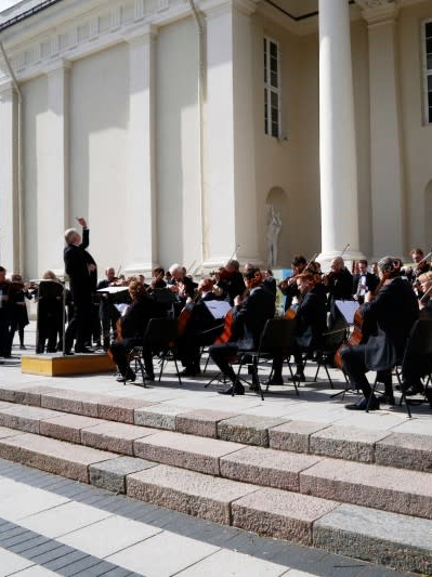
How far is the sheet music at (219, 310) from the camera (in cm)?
800.0
